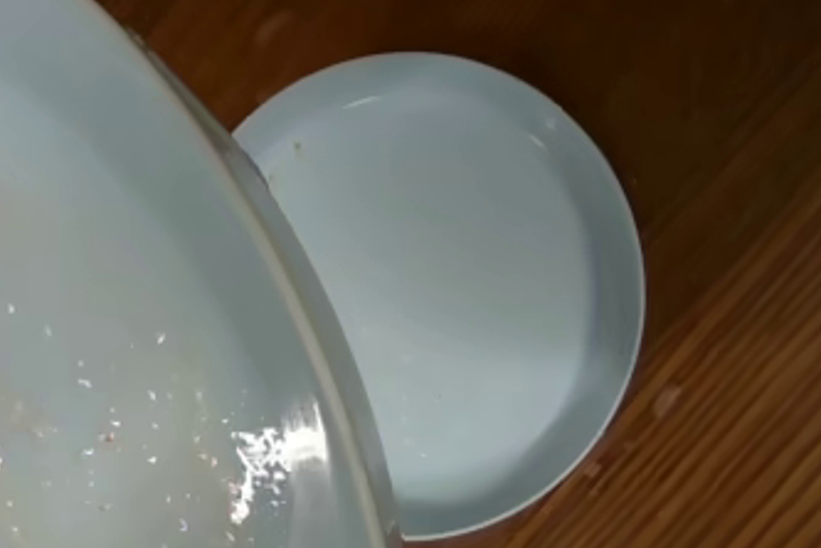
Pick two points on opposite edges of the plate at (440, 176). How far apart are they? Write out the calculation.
Physical size ≈ 17.7 cm
Edges: (382, 56), (561, 478)
Apparent size = sqrt((561 - 382)^2 + (478 - 56)^2) = 458 px
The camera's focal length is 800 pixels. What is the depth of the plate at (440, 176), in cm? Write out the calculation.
Distance = focal length * physical size / apparent size = 800 * 17.7 / 458 = 30.9 cm
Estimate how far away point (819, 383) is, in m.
0.286
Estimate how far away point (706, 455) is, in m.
0.295
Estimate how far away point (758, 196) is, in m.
0.292
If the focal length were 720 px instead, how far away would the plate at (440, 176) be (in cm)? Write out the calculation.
Distance = focal length * physical size / apparent size = 720 * 17.7 / 458 = 27.8 cm
